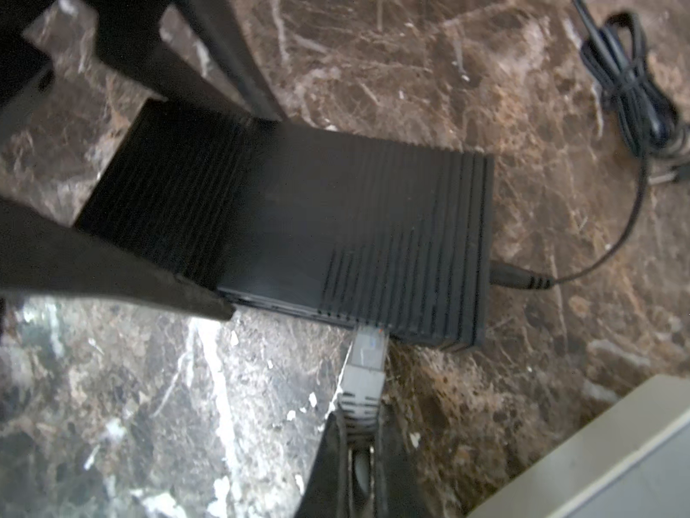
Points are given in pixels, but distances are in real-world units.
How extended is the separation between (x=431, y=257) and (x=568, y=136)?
101 millimetres

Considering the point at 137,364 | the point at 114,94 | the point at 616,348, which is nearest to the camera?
the point at 616,348

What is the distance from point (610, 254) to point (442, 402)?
93 millimetres

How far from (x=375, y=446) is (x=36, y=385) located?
0.506ft

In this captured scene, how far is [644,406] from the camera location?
3.91 inches

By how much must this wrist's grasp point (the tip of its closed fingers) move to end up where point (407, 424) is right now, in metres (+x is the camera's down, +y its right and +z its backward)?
(0.013, 0.021, -0.021)

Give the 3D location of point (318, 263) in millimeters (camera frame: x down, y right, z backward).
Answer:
(1, -8, -93)

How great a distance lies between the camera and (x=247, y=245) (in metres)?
0.098

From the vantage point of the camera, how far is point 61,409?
0.133m

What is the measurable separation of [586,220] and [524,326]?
53 millimetres

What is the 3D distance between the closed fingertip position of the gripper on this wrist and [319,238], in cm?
5.7

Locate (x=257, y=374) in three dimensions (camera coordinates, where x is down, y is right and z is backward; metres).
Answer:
(0.045, -0.037, -0.126)

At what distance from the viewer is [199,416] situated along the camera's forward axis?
0.413 feet

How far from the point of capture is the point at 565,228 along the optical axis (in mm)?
122

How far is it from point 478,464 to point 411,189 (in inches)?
4.01

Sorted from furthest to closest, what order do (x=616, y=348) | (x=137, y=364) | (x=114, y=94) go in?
1. (x=114, y=94)
2. (x=137, y=364)
3. (x=616, y=348)

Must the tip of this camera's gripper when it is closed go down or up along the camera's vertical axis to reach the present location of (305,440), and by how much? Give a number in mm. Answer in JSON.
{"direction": "down", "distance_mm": 19}

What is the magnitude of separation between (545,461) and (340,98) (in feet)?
0.557

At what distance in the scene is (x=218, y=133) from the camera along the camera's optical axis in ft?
0.375

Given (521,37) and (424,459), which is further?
(521,37)

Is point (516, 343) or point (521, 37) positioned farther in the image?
point (521, 37)

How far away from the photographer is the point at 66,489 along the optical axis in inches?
5.02

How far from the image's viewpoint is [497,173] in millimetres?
129

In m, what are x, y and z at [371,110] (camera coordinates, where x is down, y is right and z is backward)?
(-0.068, 0.013, -0.140)

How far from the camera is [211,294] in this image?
9.4 cm

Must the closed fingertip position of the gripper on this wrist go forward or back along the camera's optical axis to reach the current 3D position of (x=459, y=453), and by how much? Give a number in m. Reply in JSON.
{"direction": "forward", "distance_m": 0.017}
